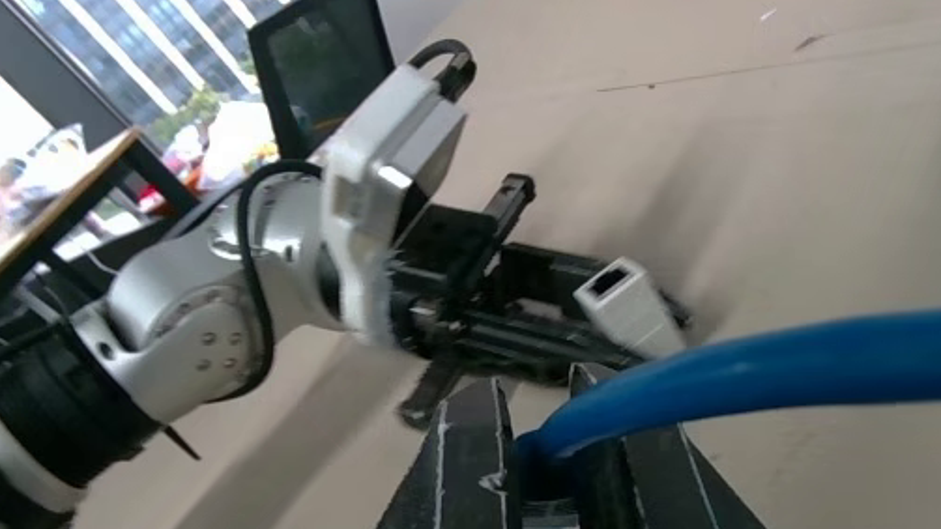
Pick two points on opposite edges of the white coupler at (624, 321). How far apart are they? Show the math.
True size ≈ 2.2 cm
Edges: (605, 336), (660, 295)
Size in pixels = sqrt((660 - 605)^2 + (336 - 295)^2) = 69 px
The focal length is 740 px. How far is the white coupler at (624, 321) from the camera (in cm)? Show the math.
Distance = focal length * true size / size in pixels = 740 * 2.2 / 69 = 23.6 cm
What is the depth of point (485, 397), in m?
0.087
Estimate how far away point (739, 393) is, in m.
0.056
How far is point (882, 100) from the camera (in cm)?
26.5
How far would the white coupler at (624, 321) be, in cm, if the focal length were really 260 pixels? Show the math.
Distance = focal length * true size / size in pixels = 260 * 2.2 / 69 = 8.3 cm
